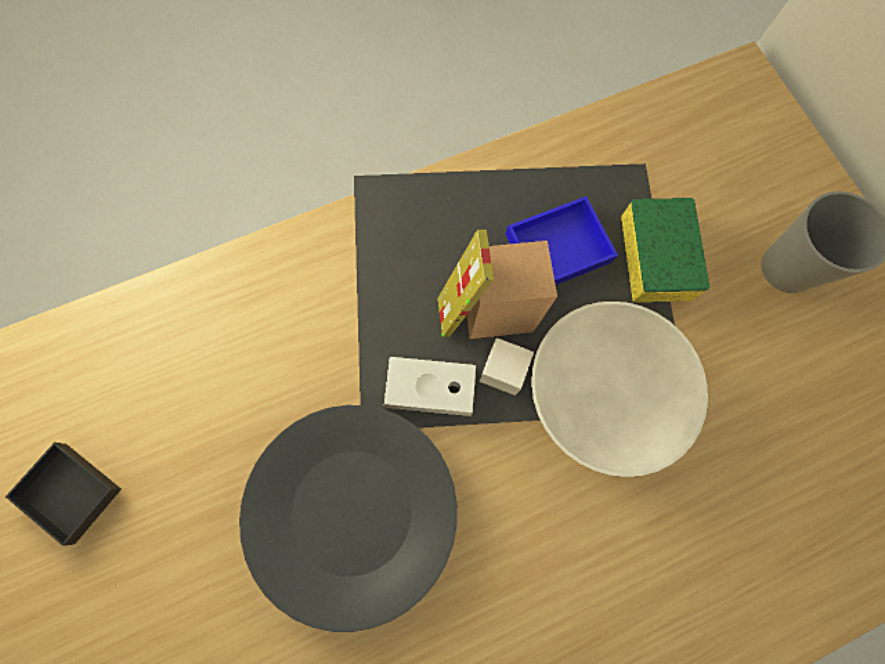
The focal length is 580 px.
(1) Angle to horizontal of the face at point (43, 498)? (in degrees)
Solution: ~0°
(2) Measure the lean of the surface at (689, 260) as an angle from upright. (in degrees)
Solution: ~90°
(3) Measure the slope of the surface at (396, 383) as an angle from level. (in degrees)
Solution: ~0°
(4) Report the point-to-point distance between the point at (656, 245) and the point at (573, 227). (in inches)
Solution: ~3.6 inches
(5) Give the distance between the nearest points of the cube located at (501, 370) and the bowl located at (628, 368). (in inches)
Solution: ~0.2 inches
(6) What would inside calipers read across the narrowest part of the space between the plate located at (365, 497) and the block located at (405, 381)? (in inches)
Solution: ~0.2 inches
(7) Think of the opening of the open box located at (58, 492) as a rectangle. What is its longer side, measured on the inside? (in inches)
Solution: ~2.8 inches
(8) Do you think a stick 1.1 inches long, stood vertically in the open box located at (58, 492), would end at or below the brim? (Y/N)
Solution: N
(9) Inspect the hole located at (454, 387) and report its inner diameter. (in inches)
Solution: ~0.5 inches
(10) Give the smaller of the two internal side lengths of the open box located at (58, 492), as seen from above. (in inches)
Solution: ~2.3 inches
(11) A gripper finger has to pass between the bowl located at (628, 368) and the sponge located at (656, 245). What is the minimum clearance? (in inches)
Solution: ~1.1 inches
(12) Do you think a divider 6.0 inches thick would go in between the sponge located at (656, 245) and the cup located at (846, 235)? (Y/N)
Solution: N
